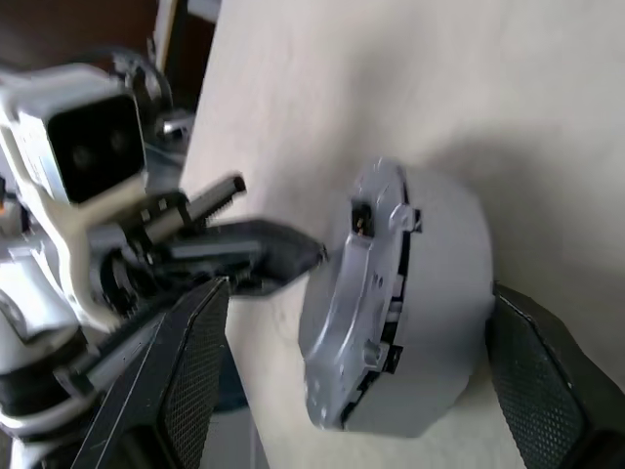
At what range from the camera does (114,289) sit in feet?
0.55

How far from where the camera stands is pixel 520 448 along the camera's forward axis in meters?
0.08

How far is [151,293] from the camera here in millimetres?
163

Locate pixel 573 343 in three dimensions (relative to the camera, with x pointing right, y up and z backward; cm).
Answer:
(5.0, -2.0, -7.1)

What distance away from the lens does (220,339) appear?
90 mm

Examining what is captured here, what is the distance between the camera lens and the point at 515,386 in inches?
3.11

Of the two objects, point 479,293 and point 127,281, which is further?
point 127,281

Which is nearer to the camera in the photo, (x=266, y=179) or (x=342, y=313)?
(x=342, y=313)

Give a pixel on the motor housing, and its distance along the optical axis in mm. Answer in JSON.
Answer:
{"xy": [440, 282], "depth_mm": 89}

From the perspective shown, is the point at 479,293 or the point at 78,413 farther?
the point at 78,413

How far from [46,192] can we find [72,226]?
16 millimetres

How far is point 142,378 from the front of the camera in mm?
66

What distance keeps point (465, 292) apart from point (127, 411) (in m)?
0.07

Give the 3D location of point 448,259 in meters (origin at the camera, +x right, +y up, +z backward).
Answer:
(0.033, -0.006, -0.091)

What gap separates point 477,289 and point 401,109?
0.12 m

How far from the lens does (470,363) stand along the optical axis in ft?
0.30

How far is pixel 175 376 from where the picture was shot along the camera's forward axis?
66 mm

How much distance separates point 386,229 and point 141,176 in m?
0.12
